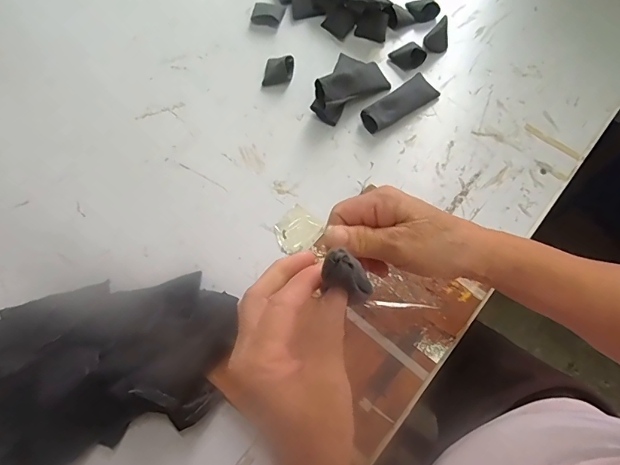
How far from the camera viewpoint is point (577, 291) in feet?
0.91

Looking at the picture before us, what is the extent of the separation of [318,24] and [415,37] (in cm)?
14.1

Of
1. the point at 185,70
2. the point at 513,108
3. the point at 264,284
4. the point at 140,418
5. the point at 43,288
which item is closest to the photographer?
the point at 264,284

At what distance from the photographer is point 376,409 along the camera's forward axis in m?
0.40

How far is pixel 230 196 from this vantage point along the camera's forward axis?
1.708ft

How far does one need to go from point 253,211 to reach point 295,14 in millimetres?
315

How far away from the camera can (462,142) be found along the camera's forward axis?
1.725 ft

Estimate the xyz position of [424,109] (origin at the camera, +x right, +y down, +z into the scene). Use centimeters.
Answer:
(15.1, -16.1, 55.2)

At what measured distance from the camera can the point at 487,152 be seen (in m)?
0.52

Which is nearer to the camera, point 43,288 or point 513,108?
point 43,288

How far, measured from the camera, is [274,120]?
0.56 meters

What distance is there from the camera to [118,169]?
0.55 metres

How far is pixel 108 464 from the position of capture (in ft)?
1.36

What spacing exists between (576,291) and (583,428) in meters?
0.18

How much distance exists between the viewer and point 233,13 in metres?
0.63

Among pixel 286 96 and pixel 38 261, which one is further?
pixel 286 96

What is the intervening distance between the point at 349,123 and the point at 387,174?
0.09 meters

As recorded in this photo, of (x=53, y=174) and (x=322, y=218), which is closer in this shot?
(x=322, y=218)

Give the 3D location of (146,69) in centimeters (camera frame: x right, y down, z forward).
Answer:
(-21.8, -22.0, 60.3)

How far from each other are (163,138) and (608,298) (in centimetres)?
50.5

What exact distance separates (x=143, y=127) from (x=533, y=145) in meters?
0.49

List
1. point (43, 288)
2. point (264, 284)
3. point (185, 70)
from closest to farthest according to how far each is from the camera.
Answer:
point (264, 284) < point (43, 288) < point (185, 70)

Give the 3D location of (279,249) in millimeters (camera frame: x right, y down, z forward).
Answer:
(-33, 19, 489)
